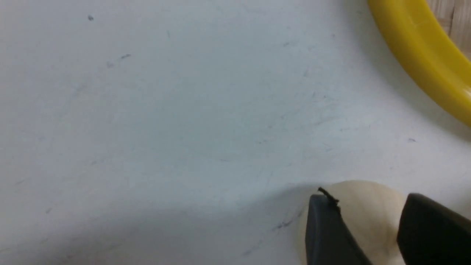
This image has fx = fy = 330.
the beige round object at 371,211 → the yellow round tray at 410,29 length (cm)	8.0
